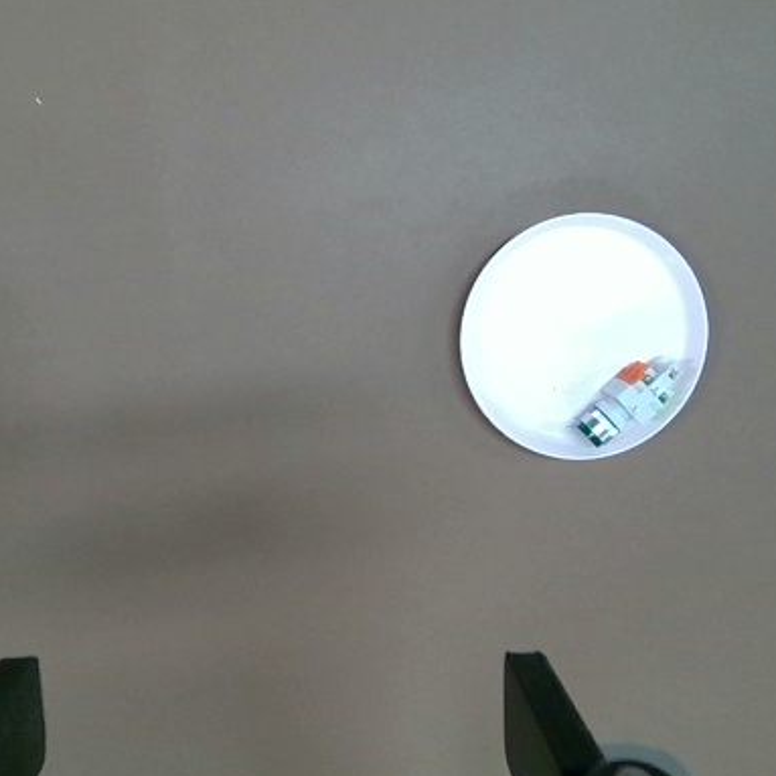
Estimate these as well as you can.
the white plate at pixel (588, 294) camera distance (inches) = 23
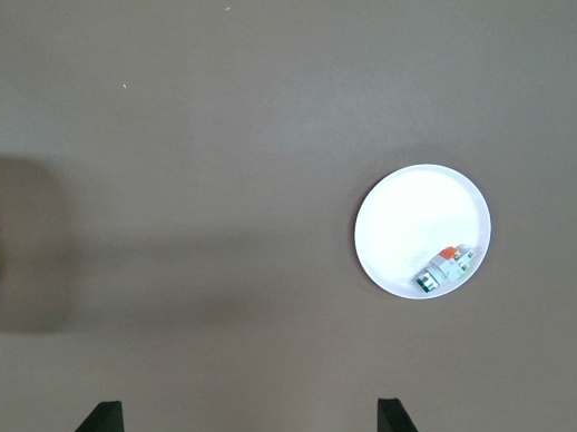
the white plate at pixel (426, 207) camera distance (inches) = 23
